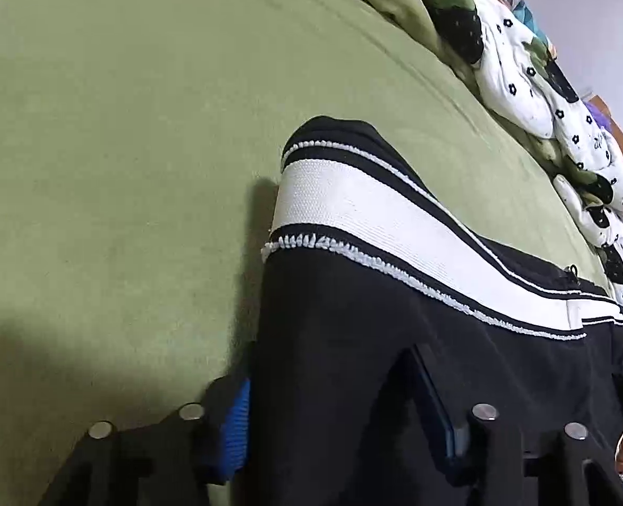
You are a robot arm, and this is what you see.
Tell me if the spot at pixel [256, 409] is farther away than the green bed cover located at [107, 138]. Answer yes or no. No
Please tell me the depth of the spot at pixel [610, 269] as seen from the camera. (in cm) 70.1 cm
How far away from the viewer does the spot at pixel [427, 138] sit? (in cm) 28.3 cm
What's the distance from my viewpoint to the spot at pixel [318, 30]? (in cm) 28.8 cm
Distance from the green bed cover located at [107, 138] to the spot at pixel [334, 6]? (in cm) 42.0 cm
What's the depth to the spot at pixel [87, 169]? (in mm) 106 mm
